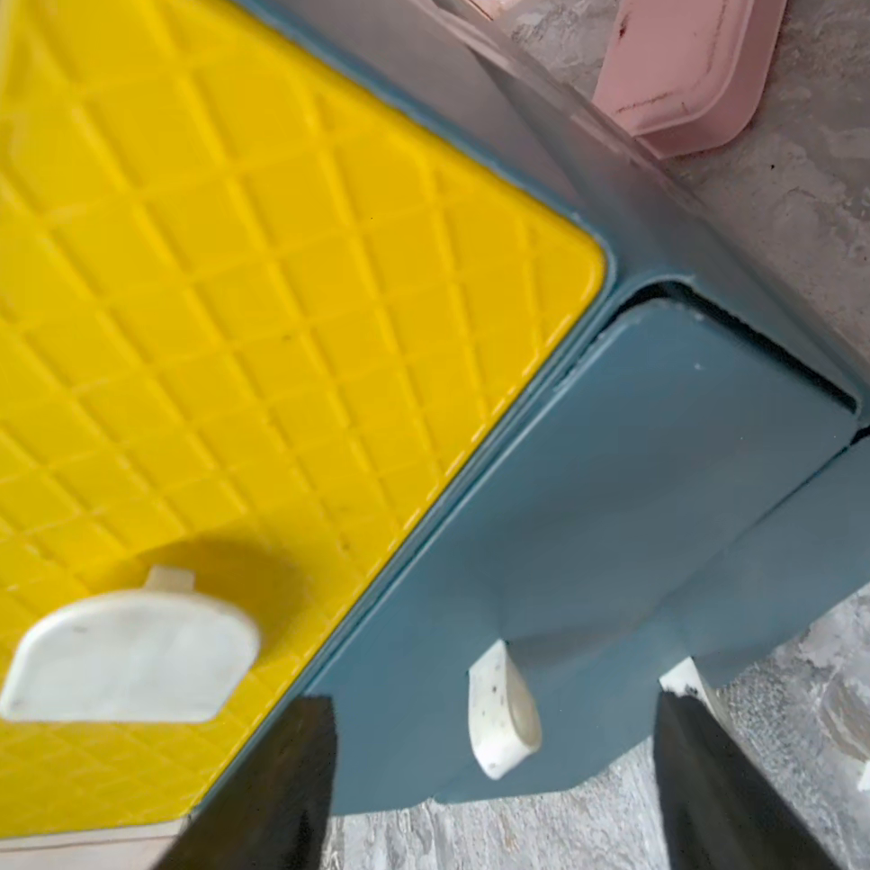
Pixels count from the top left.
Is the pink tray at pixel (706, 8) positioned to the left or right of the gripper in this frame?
right
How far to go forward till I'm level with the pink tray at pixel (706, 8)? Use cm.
25.0 centimeters
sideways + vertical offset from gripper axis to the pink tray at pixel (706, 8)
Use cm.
9.1 centimeters to the right, then 10.7 centimeters up
